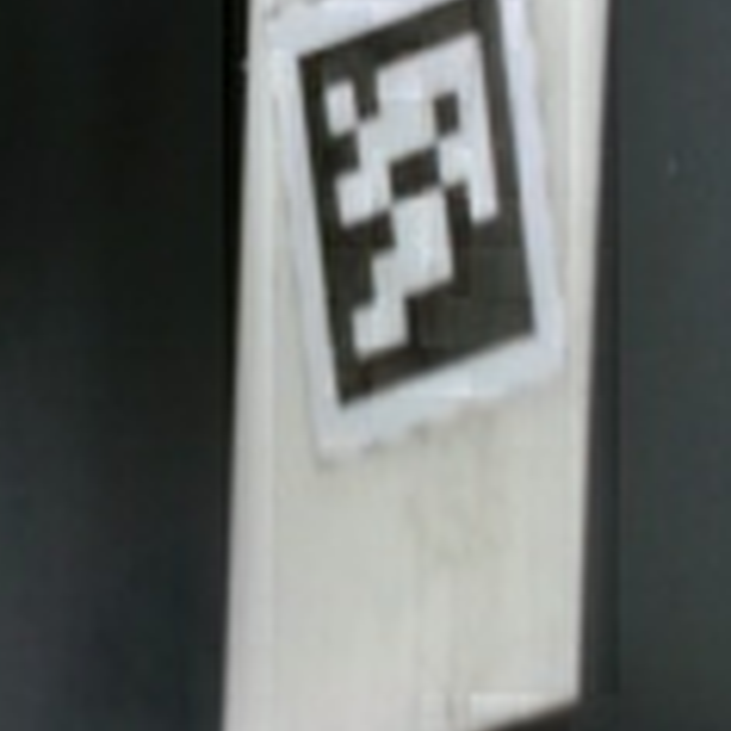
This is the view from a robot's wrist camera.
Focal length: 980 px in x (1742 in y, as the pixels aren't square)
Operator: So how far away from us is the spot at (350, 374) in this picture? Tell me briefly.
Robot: Depth: 9.4 cm.
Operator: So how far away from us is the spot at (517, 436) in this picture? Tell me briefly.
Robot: Depth: 9.6 cm.
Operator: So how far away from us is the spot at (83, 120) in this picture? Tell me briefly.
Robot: Depth: 12.4 cm.
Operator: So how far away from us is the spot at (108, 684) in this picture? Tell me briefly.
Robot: Depth: 12.6 cm.
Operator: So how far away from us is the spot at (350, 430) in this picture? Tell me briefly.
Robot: Depth: 9.4 cm.
